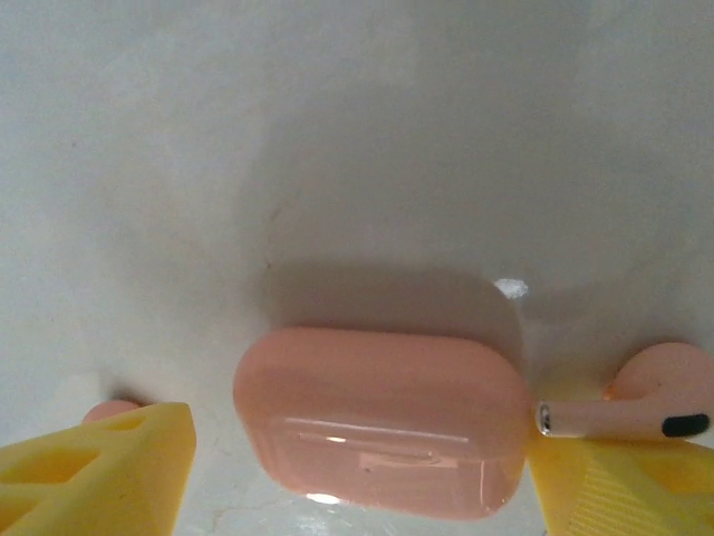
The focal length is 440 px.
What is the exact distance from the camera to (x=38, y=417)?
0.151m

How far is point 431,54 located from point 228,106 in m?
0.035

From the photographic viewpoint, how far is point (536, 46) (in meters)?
0.060

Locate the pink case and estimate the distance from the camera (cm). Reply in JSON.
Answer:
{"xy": [379, 419], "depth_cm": 8.2}

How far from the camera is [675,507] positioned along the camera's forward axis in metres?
0.056

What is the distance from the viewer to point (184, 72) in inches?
2.88

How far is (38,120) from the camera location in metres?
0.085

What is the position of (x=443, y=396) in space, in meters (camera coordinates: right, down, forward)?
(0.016, 0.023, 0.079)

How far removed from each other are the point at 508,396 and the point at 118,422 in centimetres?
7.1

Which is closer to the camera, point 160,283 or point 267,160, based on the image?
point 267,160

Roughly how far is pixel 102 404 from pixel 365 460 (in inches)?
3.45

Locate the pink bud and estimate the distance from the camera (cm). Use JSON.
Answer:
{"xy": [642, 404], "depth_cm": 7.1}

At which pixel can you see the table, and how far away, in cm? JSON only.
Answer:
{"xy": [335, 134], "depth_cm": 7.3}

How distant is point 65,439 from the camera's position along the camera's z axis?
0.239 feet

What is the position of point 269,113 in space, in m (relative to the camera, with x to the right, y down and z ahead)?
(-0.014, -0.026, 0.074)

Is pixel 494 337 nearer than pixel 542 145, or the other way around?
pixel 542 145

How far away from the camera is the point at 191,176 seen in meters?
0.084

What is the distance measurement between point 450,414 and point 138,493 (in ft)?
0.180

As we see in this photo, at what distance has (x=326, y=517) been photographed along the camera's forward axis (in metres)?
0.144
